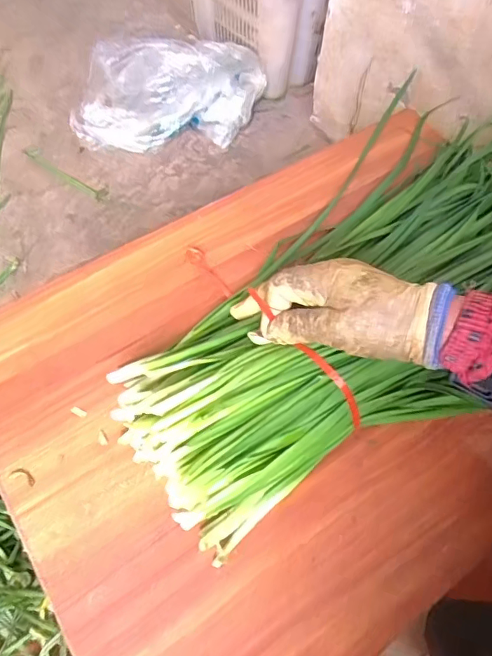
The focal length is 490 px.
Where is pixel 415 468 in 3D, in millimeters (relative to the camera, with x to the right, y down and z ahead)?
(132, 110, 385)

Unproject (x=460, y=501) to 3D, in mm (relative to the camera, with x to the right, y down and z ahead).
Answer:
(163, 132, 376)

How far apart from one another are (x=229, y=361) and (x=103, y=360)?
0.131 metres

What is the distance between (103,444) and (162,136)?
748 millimetres

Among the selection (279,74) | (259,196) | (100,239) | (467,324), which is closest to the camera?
(467,324)

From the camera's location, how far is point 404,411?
14.57 inches

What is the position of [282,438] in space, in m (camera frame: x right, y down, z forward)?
(0.024, 0.072, 0.321)

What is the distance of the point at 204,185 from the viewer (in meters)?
0.938

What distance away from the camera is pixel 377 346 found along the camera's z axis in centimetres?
31.9

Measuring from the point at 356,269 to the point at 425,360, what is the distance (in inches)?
2.90

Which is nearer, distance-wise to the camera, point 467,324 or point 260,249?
point 467,324

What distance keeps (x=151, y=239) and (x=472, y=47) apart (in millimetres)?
501

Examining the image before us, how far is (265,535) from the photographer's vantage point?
0.358 meters

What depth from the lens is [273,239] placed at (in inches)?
19.04

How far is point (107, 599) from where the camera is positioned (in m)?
0.338

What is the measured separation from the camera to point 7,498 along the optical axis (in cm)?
36.7

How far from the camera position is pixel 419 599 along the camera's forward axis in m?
0.347

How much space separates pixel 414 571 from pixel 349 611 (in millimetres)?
55

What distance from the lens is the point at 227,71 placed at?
2.899 feet

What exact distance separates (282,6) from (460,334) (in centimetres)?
79.7

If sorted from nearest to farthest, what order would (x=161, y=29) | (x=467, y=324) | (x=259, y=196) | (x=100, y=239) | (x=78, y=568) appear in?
(x=467, y=324)
(x=78, y=568)
(x=259, y=196)
(x=100, y=239)
(x=161, y=29)

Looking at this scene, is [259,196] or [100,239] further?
[100,239]

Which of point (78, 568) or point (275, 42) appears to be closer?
point (78, 568)
